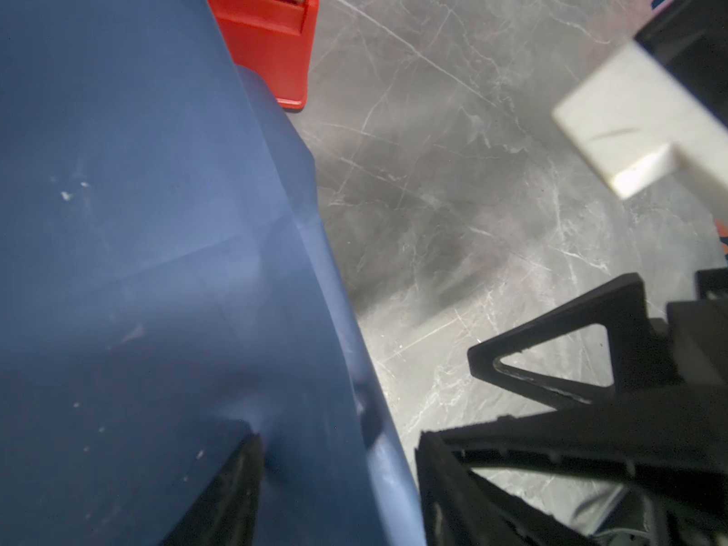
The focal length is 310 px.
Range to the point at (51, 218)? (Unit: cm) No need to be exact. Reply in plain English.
Depth: 7 centimeters.
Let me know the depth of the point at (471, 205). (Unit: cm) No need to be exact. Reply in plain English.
It's roughly 23 centimeters from the lens.
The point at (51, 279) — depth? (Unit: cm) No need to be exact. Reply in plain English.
About 7 centimeters.
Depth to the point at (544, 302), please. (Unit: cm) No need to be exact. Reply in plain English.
The point at (544, 302) sits about 26 centimeters away.
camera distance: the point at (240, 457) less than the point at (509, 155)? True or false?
True.
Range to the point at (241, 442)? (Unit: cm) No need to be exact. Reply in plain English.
It's 9 centimeters away.
